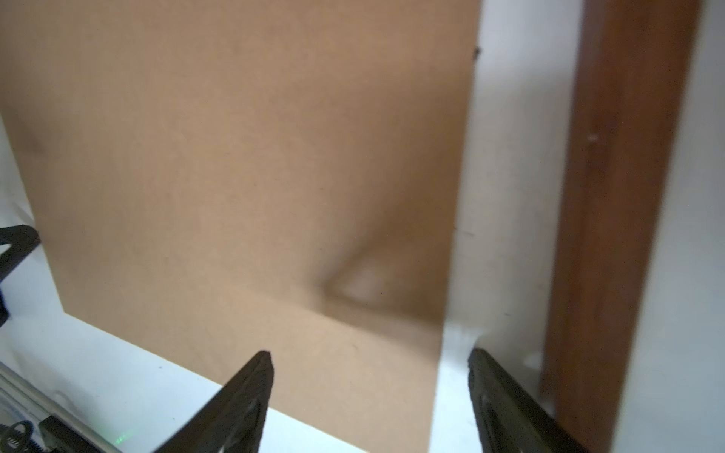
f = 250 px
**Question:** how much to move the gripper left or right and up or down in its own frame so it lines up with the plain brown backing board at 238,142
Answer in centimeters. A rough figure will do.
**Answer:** Go 5cm left and 7cm up.

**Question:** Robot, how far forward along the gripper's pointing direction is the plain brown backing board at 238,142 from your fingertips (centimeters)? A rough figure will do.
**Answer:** 5cm along the approach axis.

